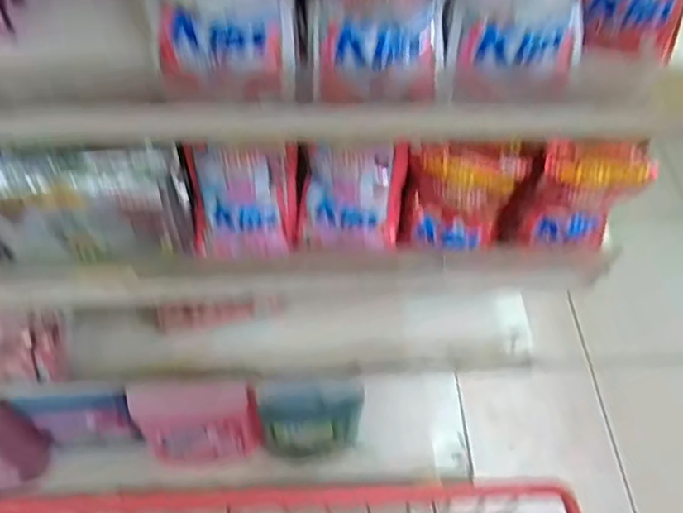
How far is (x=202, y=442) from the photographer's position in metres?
1.05

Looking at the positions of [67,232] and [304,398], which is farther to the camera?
[304,398]

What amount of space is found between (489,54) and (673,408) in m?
1.57

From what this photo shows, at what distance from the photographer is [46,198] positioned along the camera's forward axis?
1.559ft

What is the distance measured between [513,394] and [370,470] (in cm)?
45.0

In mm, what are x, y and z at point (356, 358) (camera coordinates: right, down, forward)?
(19, 125, 787)

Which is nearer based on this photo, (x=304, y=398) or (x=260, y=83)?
(x=260, y=83)

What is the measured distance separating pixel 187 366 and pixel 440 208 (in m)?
0.47

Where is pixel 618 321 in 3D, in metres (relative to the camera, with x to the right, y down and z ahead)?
(0.757, 0.178, 1.755)

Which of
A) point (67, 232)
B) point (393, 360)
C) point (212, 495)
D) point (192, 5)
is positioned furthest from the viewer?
point (212, 495)

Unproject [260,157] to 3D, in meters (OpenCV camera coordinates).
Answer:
(-0.066, -0.080, 0.519)

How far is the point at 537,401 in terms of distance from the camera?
1.44 m

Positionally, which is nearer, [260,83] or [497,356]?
[260,83]

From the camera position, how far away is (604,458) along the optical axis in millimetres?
1367

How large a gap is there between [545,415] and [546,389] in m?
0.06

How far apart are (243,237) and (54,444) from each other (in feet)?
2.41

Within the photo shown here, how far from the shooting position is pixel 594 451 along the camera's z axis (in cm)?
137.7

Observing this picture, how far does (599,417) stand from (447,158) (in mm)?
1114

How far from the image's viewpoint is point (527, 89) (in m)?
0.42

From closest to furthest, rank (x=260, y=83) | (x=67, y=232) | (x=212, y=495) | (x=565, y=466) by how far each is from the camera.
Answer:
(x=260, y=83) → (x=67, y=232) → (x=212, y=495) → (x=565, y=466)

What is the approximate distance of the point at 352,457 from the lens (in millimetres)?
1160

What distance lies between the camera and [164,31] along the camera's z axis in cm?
37.2

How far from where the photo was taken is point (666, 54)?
1.490ft
